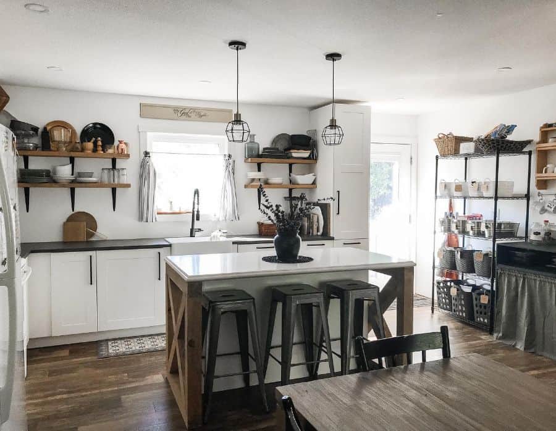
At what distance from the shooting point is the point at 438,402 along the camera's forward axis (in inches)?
61.6

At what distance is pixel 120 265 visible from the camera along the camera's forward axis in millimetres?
4504

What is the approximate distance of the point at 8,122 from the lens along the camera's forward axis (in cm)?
461

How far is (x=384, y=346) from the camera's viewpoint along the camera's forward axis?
195 centimetres

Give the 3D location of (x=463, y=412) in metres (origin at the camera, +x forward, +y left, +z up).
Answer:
(1.49, -0.57, -0.61)

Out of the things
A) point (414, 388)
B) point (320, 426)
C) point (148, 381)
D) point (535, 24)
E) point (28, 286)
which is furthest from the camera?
point (28, 286)

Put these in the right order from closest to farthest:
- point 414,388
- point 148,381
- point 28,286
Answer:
point 414,388, point 148,381, point 28,286

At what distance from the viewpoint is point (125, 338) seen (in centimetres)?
457

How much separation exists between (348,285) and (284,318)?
1.68ft

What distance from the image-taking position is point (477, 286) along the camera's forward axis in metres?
5.03

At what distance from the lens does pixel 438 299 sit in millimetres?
5422

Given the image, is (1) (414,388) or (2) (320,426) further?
(1) (414,388)

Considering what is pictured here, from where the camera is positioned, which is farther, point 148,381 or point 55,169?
point 55,169

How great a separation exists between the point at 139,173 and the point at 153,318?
1548 mm

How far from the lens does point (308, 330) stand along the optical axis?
11.4ft

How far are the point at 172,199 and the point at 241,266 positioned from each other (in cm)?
244

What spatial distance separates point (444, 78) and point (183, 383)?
3.38 metres

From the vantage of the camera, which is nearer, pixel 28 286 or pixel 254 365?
pixel 254 365

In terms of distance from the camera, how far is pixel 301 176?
18.5ft

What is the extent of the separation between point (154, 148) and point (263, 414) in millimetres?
3229

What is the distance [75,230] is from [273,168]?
231 cm

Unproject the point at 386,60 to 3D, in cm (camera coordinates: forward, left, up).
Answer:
(378, -85, 121)

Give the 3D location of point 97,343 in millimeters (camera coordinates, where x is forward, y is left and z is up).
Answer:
(4465, 1666, -1180)
